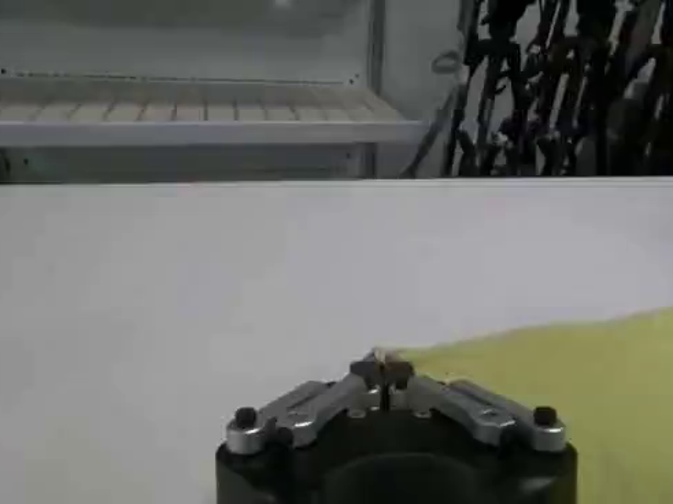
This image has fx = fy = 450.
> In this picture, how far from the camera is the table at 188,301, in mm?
266 mm.
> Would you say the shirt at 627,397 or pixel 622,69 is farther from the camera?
Pixel 622,69.
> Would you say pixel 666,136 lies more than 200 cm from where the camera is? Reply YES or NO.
NO.
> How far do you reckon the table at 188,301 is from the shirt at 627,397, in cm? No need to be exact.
24 cm.
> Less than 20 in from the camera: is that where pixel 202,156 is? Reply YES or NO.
NO.
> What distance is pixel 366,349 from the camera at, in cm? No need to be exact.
24 cm.
